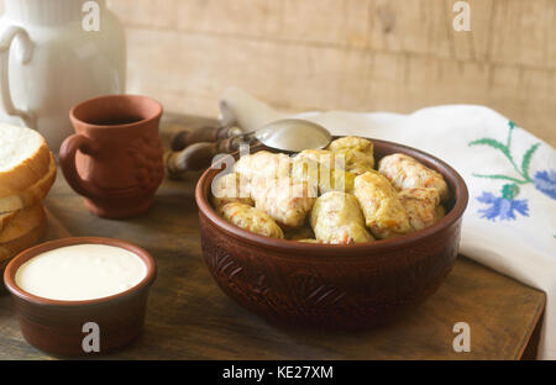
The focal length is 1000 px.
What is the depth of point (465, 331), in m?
0.812
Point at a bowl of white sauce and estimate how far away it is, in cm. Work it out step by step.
Location: (80, 294)
Edge pixels: (14, 300), (150, 286)
Apparent span = √((150 − 14)² + (300 − 286)²) = 137 px
Real span ≈ 10.6 cm
Depth = focal length × real span / apparent span = 1000 × 10.6 / 137 = 77.4 cm
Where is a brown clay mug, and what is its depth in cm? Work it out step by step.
Location: (115, 154)
Edge pixels: (114, 217), (115, 95)
Apparent span = √((115 − 114)² + (217 − 95)²) = 122 px
Real span ≈ 11.9 cm
Depth = focal length × real span / apparent span = 1000 × 11.9 / 122 = 97.5 cm
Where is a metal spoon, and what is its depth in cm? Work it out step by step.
Location: (265, 136)
Edge pixels: (166, 162), (325, 128)
Apparent span = √((325 − 166)² + (162 − 128)²) = 163 px
Real span ≈ 15.4 cm
Depth = focal length × real span / apparent span = 1000 × 15.4 / 163 = 94.5 cm
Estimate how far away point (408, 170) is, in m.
0.858
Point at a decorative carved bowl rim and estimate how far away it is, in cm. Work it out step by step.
Location: (344, 249)
Edge pixels: (213, 225), (467, 200)
Apparent span = √((467 − 213)² + (225 − 200)²) = 255 px
Real span ≈ 19.9 cm
Depth = focal length × real span / apparent span = 1000 × 19.9 / 255 = 78.0 cm
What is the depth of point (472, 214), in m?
0.974
